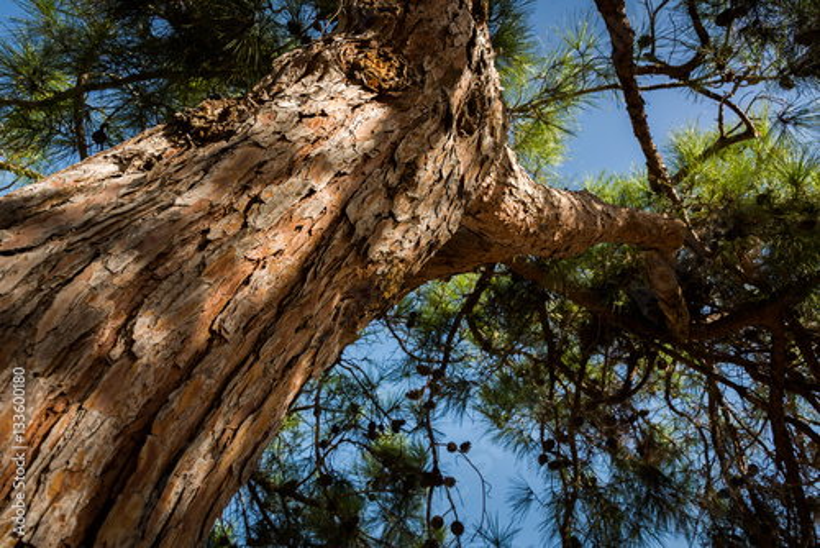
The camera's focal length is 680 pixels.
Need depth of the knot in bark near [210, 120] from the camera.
1166 mm
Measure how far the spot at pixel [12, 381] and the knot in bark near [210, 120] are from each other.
547 mm
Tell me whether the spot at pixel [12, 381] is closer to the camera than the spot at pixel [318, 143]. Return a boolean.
true
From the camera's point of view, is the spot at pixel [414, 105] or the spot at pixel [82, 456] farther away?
the spot at pixel [414, 105]
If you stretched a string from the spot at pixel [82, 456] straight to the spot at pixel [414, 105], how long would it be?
815 mm
